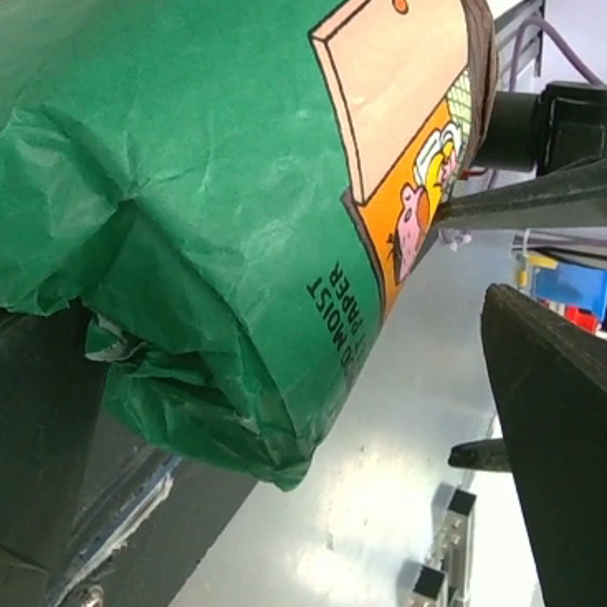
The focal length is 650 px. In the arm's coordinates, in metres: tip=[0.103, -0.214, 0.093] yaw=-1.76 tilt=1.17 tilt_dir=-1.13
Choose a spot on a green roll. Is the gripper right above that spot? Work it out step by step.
Green roll: at (152, 144)
Going straight down, the gripper lands at: (294, 299)
Error right in the image: about -0.043 m
Error up in the image: about 0.044 m
Image right, in the arm's axes = (cos(yaw), sin(yaw)) = (cos(-1.76), sin(-1.76)) = (-0.188, -0.982)
Image up, in the arm's axes = (-sin(yaw), cos(yaw)) = (0.982, -0.188)
Move = error right * image right + error up * image up = -0.043 * (-0.188, -0.982) + 0.044 * (0.982, -0.188) = (0.051, 0.034) m
Target = tip + move = (0.103, -0.214) + (0.051, 0.034) = (0.154, -0.180) m
Length of the move = sqrt(0.051^2 + 0.034^2) = 0.061 m
Lined up (within 0.02 m)? 0.061 >= 0.02, so no
